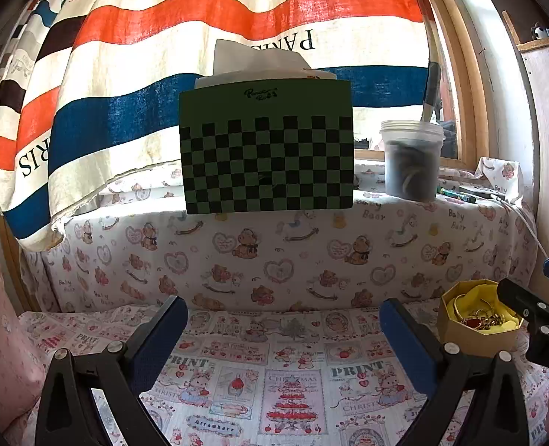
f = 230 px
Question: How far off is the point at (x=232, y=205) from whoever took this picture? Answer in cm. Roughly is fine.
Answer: ~23 centimetres

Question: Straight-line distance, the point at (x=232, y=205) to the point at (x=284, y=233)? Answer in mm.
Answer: ~68 millimetres

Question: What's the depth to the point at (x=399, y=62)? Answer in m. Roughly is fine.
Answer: ~0.22 metres

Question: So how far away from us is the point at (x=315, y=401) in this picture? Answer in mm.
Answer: ~148 millimetres

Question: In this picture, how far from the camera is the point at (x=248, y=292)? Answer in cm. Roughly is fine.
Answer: ~28 centimetres

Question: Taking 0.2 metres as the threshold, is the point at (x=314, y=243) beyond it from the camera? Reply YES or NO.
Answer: YES

